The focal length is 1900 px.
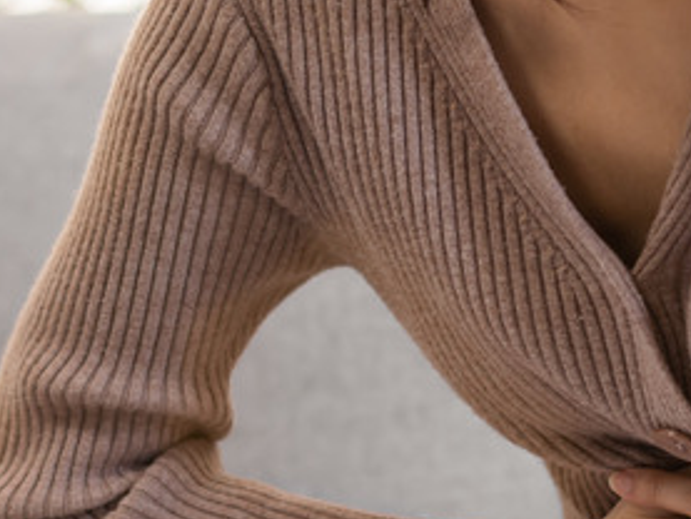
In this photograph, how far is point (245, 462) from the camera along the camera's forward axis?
162 cm

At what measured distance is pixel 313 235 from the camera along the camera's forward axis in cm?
114

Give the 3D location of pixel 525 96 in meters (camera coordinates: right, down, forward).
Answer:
(0.10, -0.09, 1.03)

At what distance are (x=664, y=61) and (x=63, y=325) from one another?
1.24 ft

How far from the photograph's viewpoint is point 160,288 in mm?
1092

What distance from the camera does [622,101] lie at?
1009 mm

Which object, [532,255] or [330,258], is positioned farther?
[330,258]

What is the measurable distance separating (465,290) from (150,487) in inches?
9.2

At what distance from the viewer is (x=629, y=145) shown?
1010 mm

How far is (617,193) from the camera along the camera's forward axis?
1.02 metres

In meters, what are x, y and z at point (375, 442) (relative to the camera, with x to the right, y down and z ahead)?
(0.03, 0.16, 1.62)

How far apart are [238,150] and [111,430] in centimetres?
18

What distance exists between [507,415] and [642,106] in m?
0.20

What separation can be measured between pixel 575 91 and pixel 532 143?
0.17ft

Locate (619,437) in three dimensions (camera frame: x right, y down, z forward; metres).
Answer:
(0.15, 0.10, 1.04)

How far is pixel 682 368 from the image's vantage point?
971 mm

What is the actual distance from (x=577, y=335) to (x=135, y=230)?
10.4 inches

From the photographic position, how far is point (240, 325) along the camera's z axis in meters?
1.16

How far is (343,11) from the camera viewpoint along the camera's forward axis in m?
1.04
